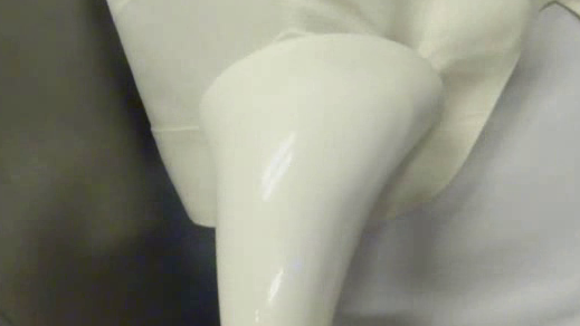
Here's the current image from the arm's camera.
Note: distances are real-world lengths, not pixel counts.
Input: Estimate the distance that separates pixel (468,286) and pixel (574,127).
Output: 115mm
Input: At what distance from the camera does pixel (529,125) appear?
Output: 153mm
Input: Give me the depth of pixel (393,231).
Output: 179mm
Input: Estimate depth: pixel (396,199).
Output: 155mm
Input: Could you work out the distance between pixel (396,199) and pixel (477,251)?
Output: 66mm
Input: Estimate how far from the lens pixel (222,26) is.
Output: 147mm
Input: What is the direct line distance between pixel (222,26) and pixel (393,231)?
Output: 139mm
